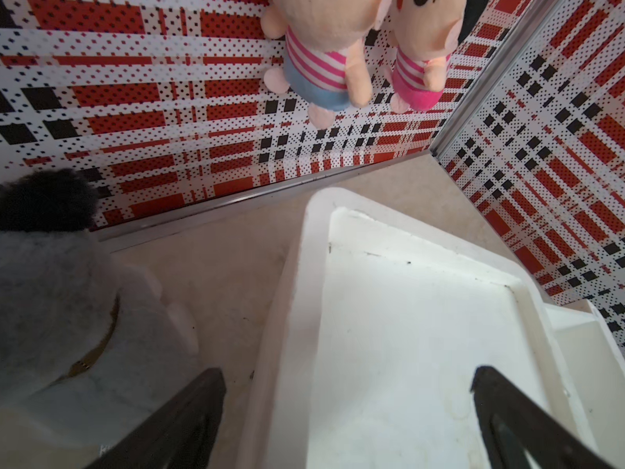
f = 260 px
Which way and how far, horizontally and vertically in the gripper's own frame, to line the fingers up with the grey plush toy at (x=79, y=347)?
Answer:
18 cm to the left, 5 cm down
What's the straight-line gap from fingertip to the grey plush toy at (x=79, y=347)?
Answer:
20 cm
